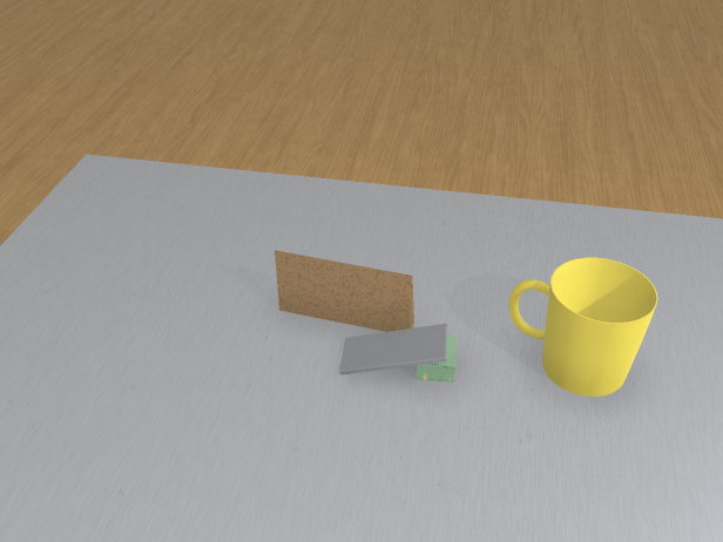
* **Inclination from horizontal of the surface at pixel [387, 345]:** 16°
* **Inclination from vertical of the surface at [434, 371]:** 1°
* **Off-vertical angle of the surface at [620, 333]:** 3°
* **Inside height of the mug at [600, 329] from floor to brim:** 94 millimeters
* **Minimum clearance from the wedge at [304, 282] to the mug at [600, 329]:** 96 millimeters
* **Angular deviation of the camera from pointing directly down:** 52°
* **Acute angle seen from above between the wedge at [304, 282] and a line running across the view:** 17°
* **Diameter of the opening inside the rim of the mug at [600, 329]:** 95 millimeters
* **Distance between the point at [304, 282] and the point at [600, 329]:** 302 millimeters
